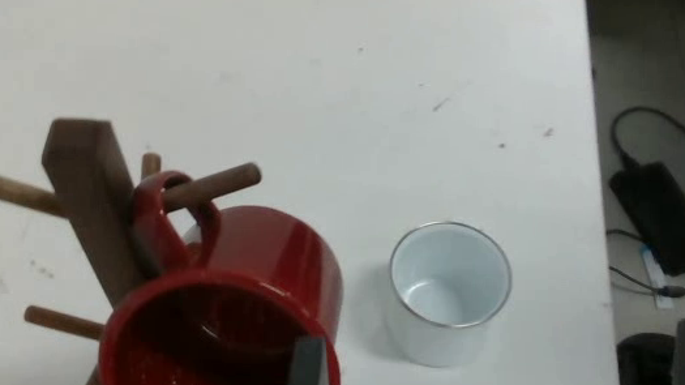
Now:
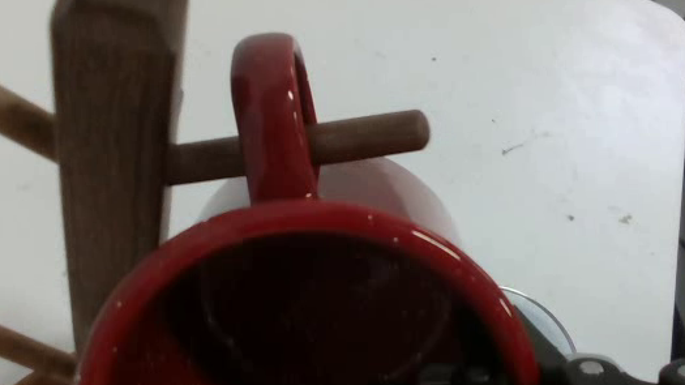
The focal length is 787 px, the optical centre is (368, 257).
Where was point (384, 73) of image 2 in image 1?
[323, 75]
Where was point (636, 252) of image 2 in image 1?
[560, 158]
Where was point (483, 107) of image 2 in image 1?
[410, 77]
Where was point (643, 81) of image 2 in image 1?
[543, 9]
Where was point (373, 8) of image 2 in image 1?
[302, 22]
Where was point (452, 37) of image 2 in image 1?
[372, 25]
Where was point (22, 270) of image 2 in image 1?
[95, 309]
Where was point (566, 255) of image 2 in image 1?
[503, 177]
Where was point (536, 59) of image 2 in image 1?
[447, 20]
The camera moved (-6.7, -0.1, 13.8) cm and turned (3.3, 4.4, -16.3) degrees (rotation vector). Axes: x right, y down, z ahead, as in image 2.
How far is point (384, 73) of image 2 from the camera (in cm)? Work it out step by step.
Match in image 1: (323, 75)
Lens distortion: small
Without the rotation = (323, 75) rotated by (-3.3, -4.4, 16.3) degrees = (310, 107)
Disparity in x = 310 − 384 = -74 px
Pixels from centre = 310 − 368 = -58 px
Depth = (focal length × move right − pixels from centre × move ahead) / disparity = (787 × (-6.7) − (-58) × 13.8) / (-74) = (-5272.9 − (-800.4)) / (-74) = -4472.5 / (-74) = 60.4 cm
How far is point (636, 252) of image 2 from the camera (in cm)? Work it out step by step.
Match in image 1: (560, 158)
Lens distortion: small
Without the rotation = (560, 158) rotated by (-3.3, -4.4, 16.3) degrees = (510, 253)
Disparity in x = 510 − 636 = -126 px
Pixels from centre = 510 − 368 = 142 px
Depth = (focal length × move right − pixels from centre × move ahead) / disparity = (787 × (-6.7) − 142 × 13.8) / (-126) = (-5272.9 − 1959.6) / (-126) = -7232.5 / (-126) = 57.4 cm
